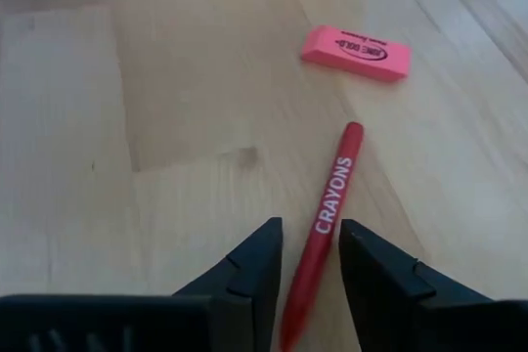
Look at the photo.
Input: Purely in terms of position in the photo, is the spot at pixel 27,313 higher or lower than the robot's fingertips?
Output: Lower
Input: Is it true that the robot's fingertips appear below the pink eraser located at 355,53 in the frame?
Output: Yes
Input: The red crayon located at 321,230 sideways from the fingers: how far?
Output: Right: 2 millimetres
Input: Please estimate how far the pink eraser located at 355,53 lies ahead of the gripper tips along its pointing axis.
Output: Approx. 56 millimetres
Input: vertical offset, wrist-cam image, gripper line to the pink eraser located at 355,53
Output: Up: 60 millimetres
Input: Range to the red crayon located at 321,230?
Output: Approx. 105 millimetres
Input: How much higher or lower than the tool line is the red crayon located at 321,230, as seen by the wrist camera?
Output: Up: 4 millimetres
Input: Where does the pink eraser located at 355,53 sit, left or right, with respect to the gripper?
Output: Right
